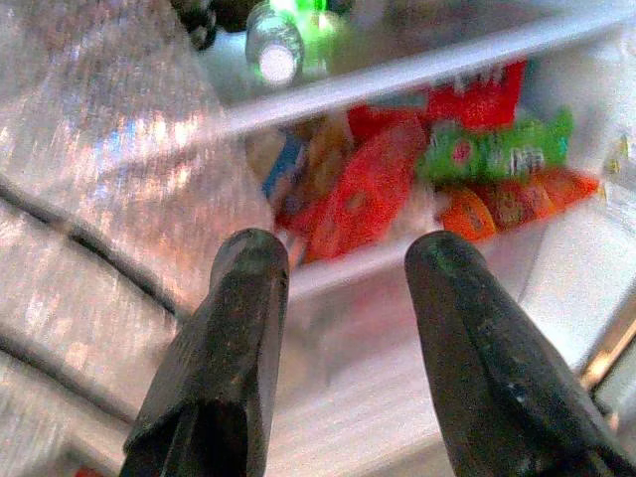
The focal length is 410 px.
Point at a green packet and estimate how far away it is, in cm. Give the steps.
Pixel: (491, 154)
Opposite edges: (416, 162), (568, 142)
Size in the image = √((568 − 416)² + (162 − 142)²) = 153 px
True size ≈ 18.4 cm
Depth = focal length × true size / size in the image = 410 × 18.4 / 153 = 49.3 cm
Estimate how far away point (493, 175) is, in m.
0.50
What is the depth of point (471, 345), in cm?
6.4
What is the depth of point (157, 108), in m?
0.24
